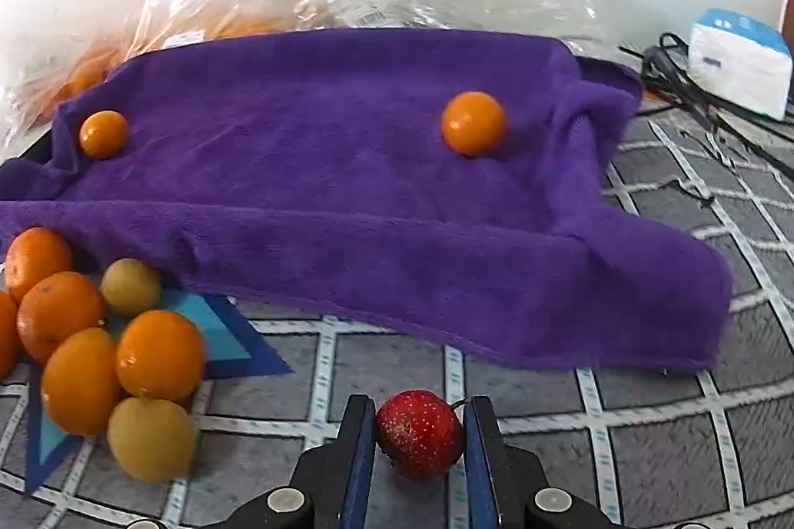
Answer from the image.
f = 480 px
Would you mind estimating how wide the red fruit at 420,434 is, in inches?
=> around 0.8 inches
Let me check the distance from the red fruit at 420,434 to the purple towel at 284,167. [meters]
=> around 0.164 meters
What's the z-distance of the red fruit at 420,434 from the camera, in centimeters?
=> around 10.8 centimeters
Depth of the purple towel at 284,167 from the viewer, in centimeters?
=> around 22.4 centimeters
